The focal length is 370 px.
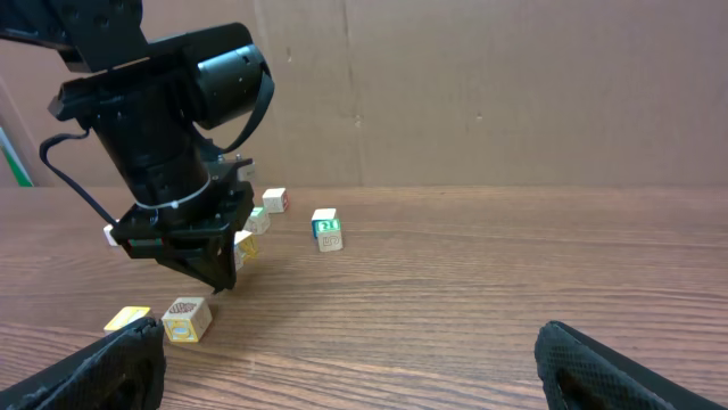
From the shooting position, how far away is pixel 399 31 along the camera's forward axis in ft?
1.755

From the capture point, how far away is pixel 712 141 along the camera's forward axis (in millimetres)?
505

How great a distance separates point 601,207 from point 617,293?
189 millimetres

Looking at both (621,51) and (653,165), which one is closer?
(621,51)

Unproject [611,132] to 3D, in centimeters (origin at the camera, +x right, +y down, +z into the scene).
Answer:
(36.4, -10.3, 53.1)

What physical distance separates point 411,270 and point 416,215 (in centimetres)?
13.1

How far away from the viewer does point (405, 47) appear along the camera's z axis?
54.3 centimetres

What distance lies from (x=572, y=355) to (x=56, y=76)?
98.0cm

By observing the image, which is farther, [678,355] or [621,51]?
[621,51]

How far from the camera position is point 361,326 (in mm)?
352

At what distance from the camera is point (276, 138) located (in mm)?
658

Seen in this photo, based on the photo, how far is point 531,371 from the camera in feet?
0.947

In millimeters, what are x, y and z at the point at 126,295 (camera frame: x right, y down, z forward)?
(-275, 108, 429)

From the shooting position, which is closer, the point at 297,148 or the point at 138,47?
the point at 138,47

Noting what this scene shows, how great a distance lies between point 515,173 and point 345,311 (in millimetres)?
378

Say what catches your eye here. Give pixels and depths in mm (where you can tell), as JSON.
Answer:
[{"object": "green-topped cube", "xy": [327, 229], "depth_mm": 470}, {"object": "yellow-green cube", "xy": [126, 321]}]

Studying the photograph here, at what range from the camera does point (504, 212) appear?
52.3cm

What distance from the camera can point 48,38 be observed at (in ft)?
0.644
